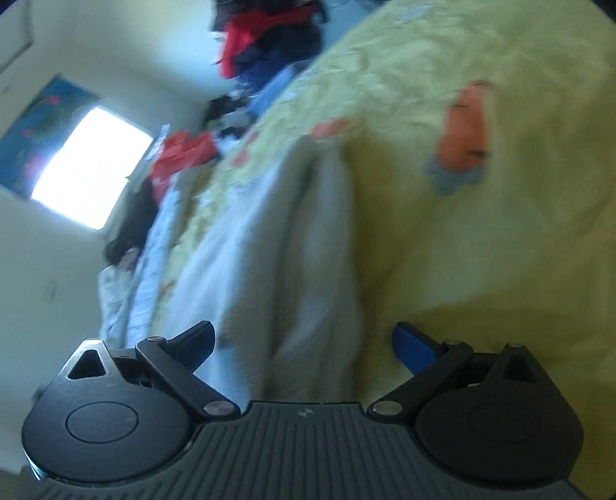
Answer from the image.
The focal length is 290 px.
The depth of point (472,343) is 4.1 inches.
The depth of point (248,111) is 33.3 inches.
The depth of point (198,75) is 85.0 inches.
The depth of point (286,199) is 6.5 inches.
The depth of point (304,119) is 15.0 inches.
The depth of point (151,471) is 1.4 inches.
